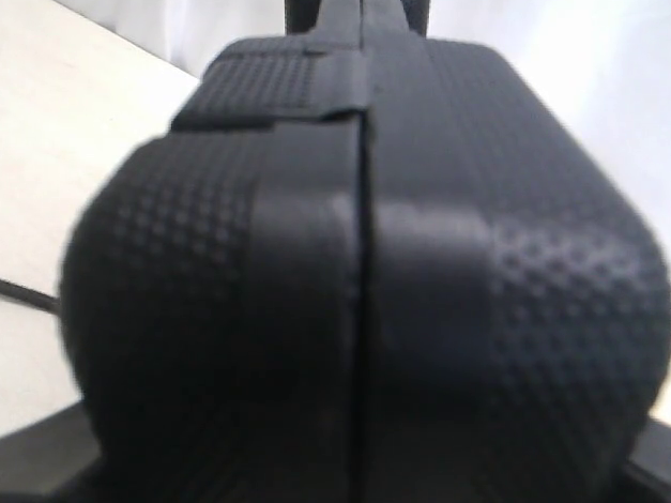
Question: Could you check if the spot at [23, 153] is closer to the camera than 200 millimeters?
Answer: No

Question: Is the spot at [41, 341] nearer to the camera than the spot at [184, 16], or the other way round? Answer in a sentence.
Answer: Between the spot at [41, 341] and the spot at [184, 16], the nearer to the camera turns out to be the spot at [41, 341].

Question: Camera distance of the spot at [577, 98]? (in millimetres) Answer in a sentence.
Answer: From the viewpoint of this photo, the spot at [577, 98] is 468 millimeters away.

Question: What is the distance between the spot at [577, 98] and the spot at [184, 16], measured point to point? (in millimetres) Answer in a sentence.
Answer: Between the spot at [577, 98] and the spot at [184, 16], the distance is 419 millimeters.

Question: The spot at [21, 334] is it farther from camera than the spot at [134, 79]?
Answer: No

